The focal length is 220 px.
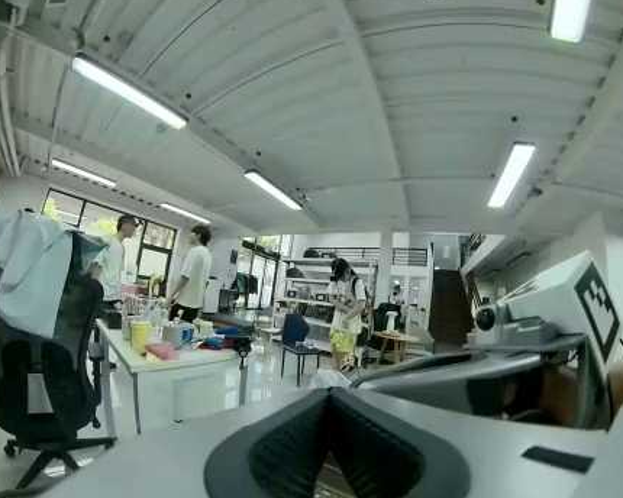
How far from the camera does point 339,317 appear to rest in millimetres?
2143

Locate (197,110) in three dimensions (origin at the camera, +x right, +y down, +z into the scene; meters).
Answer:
(-1.248, -1.554, 2.141)

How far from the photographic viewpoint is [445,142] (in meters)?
2.109

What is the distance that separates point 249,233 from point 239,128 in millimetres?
2936

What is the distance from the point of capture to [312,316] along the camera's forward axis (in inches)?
165.94

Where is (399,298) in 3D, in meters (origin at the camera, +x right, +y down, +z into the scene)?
(2.032, 1.126, 4.703)

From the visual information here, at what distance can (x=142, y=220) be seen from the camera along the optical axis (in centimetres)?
461.0

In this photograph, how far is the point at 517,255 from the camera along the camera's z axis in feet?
12.838

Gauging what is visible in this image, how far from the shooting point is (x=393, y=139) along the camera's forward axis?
82.16 inches

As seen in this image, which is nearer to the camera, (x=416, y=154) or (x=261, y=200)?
(x=416, y=154)

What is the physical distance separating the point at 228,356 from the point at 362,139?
8.214 ft

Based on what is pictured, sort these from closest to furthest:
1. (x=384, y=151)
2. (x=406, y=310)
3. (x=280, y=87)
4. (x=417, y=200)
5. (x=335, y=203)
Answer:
(x=280, y=87) → (x=384, y=151) → (x=417, y=200) → (x=335, y=203) → (x=406, y=310)

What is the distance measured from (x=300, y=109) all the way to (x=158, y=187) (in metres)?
3.009

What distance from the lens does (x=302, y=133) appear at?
2.447 metres

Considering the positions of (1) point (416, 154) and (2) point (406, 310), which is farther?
(2) point (406, 310)

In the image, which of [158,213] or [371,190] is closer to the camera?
[371,190]

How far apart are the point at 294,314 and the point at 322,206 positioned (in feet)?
7.403

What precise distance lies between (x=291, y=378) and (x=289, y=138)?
2.926 metres

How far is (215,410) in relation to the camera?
1423mm

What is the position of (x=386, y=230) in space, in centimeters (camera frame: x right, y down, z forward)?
(146.3, -38.3, 418.6)

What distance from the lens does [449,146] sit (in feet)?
7.051

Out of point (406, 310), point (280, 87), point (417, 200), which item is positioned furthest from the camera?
point (406, 310)

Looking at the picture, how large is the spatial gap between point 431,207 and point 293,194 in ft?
7.962
